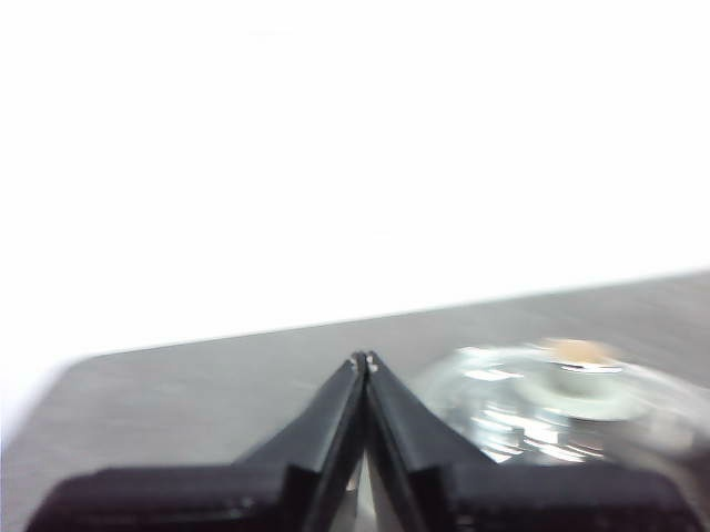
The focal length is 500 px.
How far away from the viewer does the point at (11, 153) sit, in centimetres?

69.8 centimetres.

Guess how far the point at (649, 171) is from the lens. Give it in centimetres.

93.0 centimetres.

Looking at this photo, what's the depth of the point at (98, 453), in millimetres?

579 millimetres.

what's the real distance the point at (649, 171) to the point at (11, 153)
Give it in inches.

40.8 inches.

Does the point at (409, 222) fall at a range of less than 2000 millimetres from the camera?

Yep.

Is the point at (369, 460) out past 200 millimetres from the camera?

Nope.

